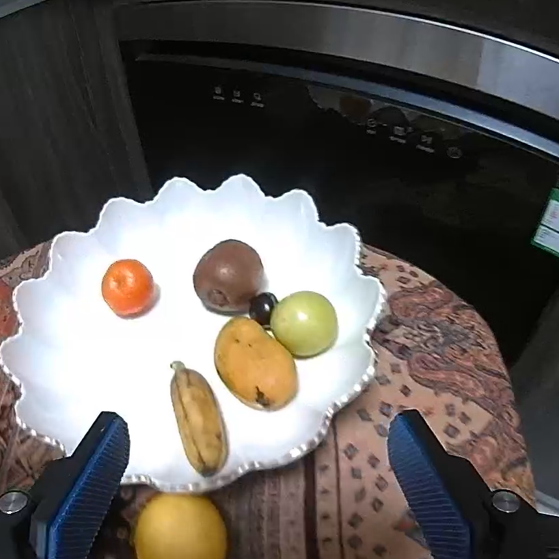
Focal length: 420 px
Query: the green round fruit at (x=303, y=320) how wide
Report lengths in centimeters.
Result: 4.6 cm
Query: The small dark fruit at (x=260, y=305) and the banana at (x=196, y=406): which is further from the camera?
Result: the small dark fruit
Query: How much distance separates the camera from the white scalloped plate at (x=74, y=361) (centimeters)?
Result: 32.5 cm
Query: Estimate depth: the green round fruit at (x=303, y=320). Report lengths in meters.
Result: 0.295 m
